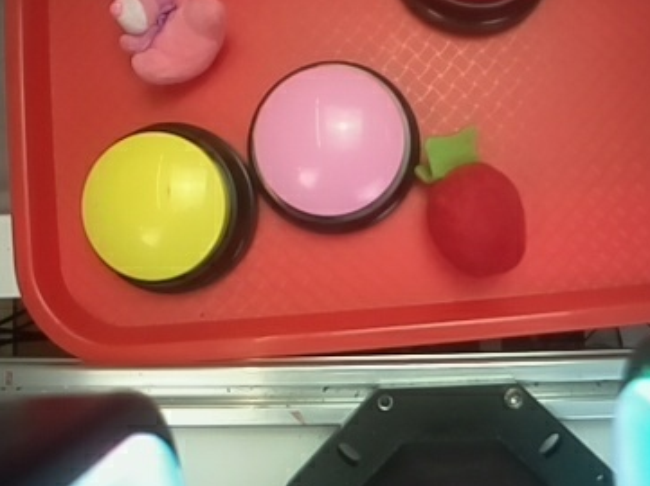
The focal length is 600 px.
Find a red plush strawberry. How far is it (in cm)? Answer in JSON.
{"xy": [476, 215], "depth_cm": 28.2}
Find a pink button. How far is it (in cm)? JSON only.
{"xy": [330, 137], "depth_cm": 28.0}
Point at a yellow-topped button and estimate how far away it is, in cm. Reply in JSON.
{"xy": [159, 202], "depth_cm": 27.8}
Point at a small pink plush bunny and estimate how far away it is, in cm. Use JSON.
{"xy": [162, 11], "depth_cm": 28.6}
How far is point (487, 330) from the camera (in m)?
0.300
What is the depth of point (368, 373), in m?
0.298
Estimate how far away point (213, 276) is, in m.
0.298
